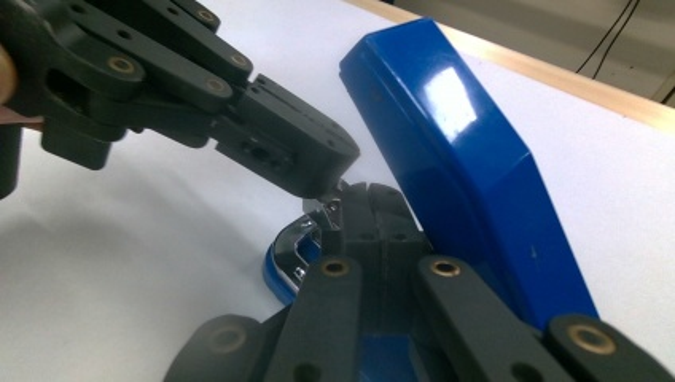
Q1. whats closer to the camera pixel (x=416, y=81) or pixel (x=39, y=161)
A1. pixel (x=416, y=81)

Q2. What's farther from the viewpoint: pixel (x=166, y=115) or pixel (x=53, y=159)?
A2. pixel (x=53, y=159)

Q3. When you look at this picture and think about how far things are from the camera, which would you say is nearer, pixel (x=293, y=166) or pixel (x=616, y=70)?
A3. pixel (x=293, y=166)

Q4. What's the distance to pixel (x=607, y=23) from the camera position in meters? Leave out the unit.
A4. 1.044

